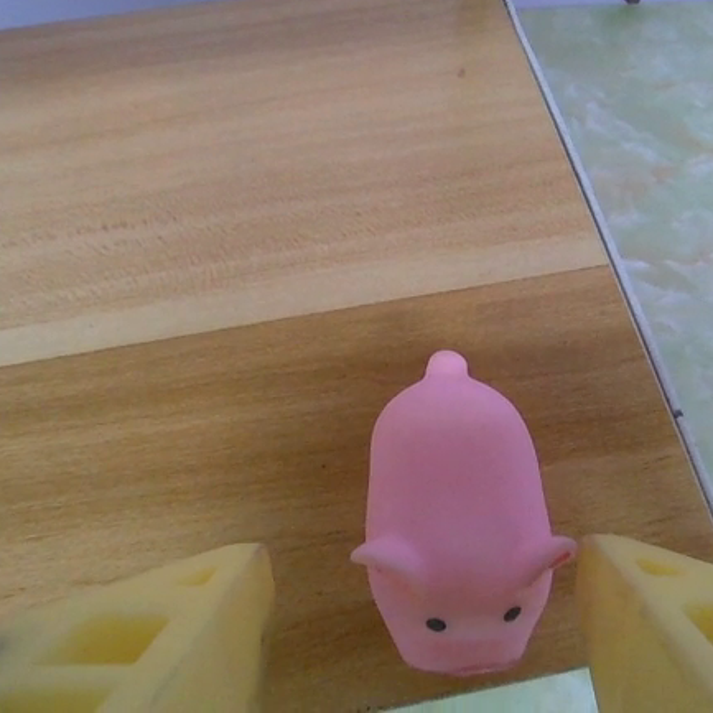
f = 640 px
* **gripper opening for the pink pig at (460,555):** 3 cm
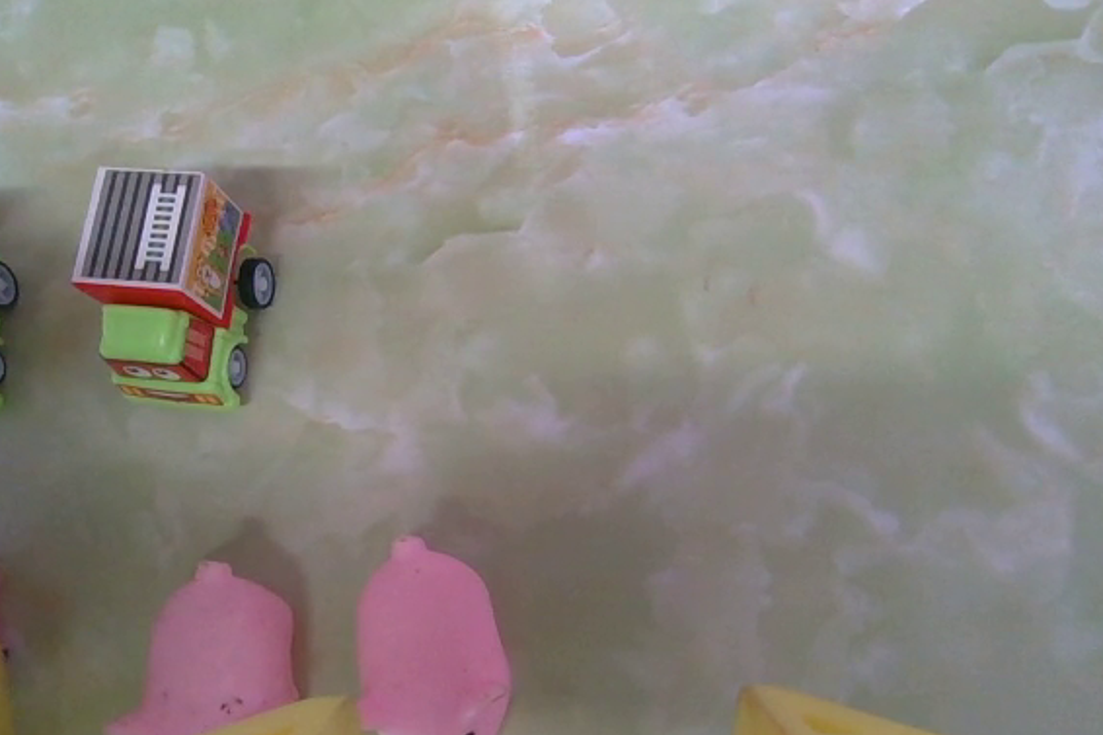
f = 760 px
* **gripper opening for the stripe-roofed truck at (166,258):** 5 cm
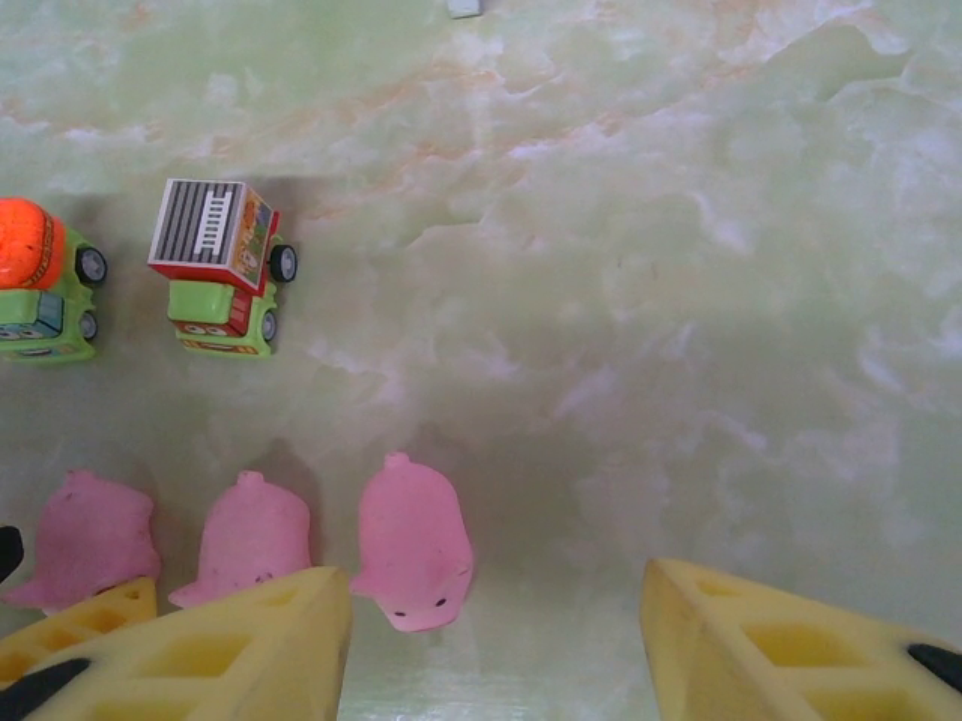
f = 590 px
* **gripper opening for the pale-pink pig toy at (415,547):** 3 cm
